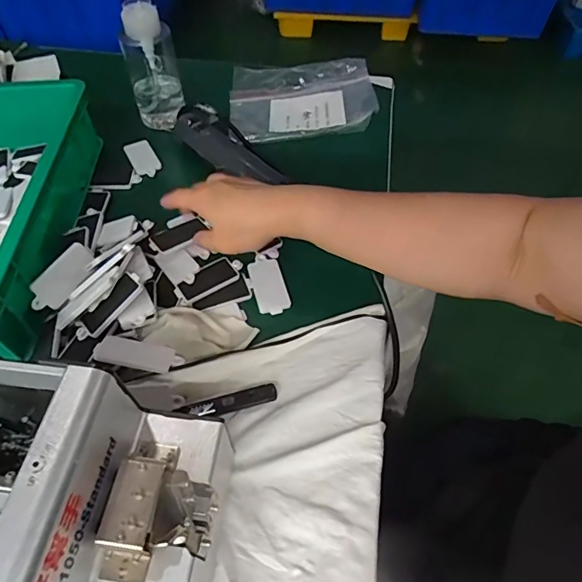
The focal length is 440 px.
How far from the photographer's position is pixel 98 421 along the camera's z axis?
29.0 centimetres

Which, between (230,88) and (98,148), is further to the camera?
(230,88)

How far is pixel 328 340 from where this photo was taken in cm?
41.2

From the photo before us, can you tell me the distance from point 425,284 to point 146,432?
0.264 m

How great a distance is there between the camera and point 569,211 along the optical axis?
12.71 inches

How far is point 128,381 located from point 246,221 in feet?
0.541

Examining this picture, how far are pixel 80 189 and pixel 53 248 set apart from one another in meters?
0.086

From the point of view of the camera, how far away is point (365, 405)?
38.1 centimetres

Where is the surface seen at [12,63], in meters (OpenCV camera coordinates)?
(-0.423, -0.345, 0.675)

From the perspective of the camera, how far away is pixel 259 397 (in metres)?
0.379

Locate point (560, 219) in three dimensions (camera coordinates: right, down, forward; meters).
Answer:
(0.197, -0.052, 0.324)

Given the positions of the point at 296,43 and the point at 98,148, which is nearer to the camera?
the point at 98,148

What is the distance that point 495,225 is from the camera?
36.1cm

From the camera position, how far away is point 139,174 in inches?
21.31

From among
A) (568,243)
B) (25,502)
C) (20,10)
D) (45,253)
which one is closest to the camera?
(25,502)

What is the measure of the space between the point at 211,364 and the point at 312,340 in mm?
95

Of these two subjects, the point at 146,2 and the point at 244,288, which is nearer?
the point at 244,288

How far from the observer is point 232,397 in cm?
37.7

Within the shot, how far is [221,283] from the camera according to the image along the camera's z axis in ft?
1.453

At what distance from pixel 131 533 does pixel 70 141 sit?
0.418 metres

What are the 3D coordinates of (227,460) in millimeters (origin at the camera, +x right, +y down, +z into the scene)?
(-50, 133, 350)

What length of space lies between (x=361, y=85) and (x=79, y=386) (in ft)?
1.769

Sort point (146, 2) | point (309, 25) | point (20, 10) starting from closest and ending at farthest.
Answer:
point (146, 2)
point (20, 10)
point (309, 25)
